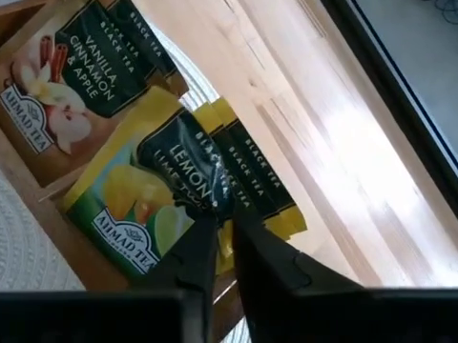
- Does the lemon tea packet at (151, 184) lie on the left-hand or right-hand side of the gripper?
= left
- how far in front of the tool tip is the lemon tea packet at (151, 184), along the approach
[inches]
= 0.4
